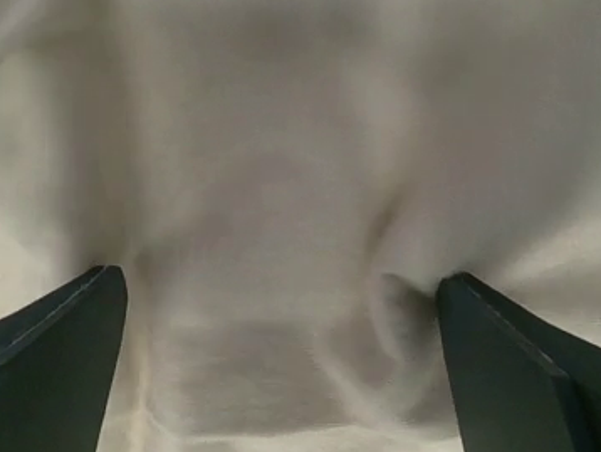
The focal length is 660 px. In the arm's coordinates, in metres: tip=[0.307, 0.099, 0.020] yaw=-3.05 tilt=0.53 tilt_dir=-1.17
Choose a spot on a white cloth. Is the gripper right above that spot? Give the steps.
White cloth: pixel (296, 125)
Where the gripper would land: (277, 288)
Gap right in the image ≈ 0.004 m
Gap up in the image ≈ 0.038 m
Image right, in the arm's axes = (cos(yaw), sin(yaw)) = (cos(-3.05), sin(-3.05)) = (-0.996, -0.091)
Image up, in the arm's axes = (-sin(yaw), cos(yaw)) = (0.091, -0.996)
Move = gap right · image right + gap up · image up = 0.004 · (-0.996, -0.091) + 0.038 · (0.091, -0.996) = (-0.001, -0.038) m
Target = tip + move = (0.307, 0.099) + (-0.001, -0.038) = (0.306, 0.061) m
Distance to move = √((-0.001)² + (-0.038)²) = 0.038 m
Lined up (within 0.02 m)? 0.038 ≥ 0.02, so no
